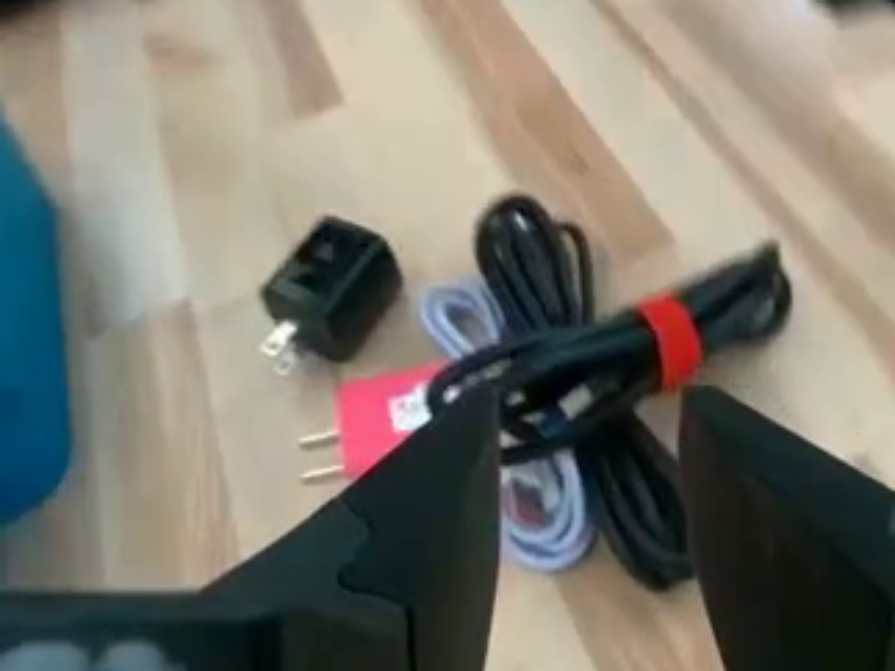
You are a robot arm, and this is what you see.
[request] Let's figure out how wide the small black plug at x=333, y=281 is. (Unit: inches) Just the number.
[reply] 1.5
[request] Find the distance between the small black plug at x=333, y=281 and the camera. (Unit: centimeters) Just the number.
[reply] 30.6
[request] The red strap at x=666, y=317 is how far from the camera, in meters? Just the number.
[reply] 0.256
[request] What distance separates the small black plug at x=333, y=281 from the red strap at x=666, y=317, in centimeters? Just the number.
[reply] 11.6
